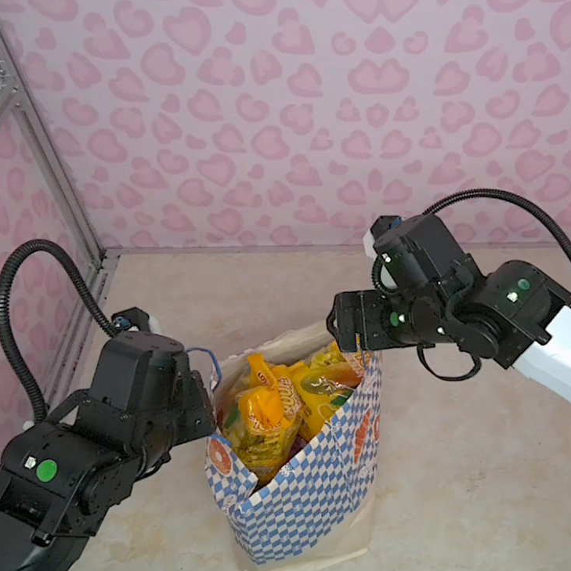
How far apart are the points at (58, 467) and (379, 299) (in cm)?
34.5
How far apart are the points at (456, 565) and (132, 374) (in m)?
0.59
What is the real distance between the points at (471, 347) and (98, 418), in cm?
31.4
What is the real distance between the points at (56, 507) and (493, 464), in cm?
69.4
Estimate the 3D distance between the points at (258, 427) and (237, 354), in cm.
10.7
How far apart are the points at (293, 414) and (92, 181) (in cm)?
67.3
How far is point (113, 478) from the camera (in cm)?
43.8
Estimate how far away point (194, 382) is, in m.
0.59
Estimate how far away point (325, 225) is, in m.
1.22
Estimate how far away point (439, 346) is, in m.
1.08
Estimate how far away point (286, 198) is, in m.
1.17
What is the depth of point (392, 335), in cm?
62.9
